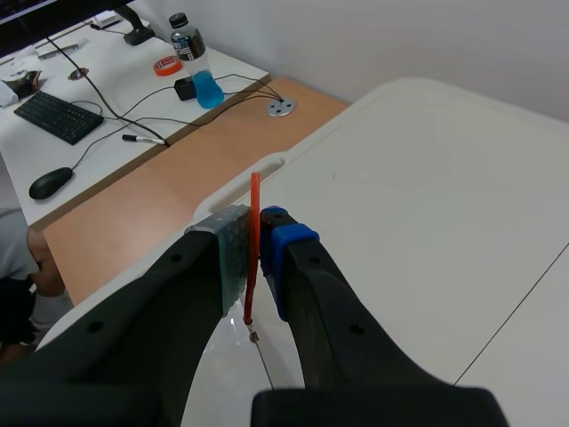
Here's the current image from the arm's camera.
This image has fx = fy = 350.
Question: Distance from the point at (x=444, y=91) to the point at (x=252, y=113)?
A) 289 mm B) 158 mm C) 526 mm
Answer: C

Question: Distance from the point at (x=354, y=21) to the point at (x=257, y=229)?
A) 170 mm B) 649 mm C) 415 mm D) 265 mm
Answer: B

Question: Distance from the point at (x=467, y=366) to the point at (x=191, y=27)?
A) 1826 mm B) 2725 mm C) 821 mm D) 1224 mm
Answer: C

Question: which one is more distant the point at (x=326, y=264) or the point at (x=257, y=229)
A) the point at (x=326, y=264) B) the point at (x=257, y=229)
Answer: B

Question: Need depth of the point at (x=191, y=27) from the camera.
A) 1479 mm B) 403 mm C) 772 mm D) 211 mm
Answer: C

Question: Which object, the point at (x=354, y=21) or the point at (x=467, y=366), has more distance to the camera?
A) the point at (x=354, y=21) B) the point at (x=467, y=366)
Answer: A

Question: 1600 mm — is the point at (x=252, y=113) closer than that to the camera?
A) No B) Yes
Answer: B

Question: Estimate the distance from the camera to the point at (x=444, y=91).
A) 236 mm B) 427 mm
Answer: B

